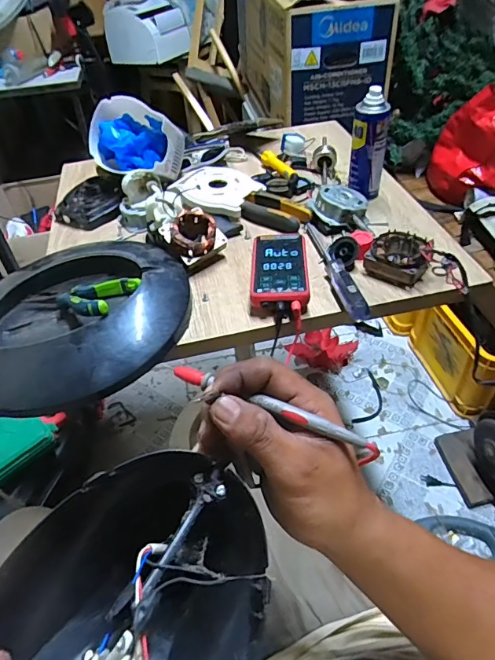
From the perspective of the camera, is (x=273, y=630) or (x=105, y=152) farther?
(x=105, y=152)

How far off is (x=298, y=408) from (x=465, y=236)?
110.7 centimetres

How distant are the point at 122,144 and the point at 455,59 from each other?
1.074 meters

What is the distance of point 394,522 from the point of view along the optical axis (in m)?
0.295

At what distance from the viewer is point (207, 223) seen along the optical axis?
649 millimetres

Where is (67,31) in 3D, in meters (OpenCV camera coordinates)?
(-0.710, -1.177, 1.782)

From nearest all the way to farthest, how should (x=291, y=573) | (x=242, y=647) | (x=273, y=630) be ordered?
(x=242, y=647) → (x=273, y=630) → (x=291, y=573)

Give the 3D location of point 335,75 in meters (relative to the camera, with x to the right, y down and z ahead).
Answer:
(0.222, -0.641, 1.137)

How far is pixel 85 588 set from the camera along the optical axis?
0.295m

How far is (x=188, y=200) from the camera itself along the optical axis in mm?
744

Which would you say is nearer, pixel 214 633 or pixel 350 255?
pixel 214 633

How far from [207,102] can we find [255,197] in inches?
60.41

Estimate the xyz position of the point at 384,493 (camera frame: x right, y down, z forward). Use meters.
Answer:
(0.352, 0.418, 1.161)

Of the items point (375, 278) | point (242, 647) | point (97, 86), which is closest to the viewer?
point (242, 647)

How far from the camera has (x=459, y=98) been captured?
4.345 feet

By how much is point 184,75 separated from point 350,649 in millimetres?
2303

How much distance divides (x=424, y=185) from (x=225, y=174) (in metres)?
0.916

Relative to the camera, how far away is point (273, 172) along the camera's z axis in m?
0.812

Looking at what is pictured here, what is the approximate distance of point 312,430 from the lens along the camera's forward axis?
279 millimetres

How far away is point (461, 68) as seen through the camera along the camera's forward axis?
4.194ft

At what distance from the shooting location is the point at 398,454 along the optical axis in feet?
4.047

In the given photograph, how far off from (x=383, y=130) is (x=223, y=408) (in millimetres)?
577

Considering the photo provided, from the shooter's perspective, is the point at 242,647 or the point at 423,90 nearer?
the point at 242,647
